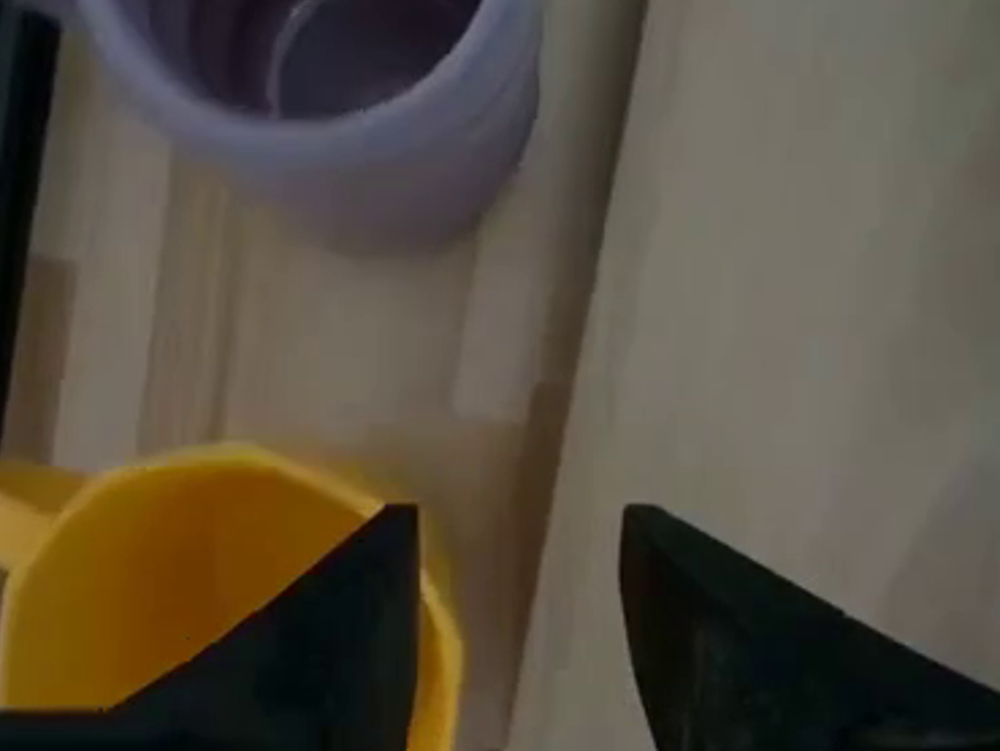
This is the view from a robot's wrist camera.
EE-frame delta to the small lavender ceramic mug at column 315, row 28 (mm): left: 47; up: 68; forward: 148
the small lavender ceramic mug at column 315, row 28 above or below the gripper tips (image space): above
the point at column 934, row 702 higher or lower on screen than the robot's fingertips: lower
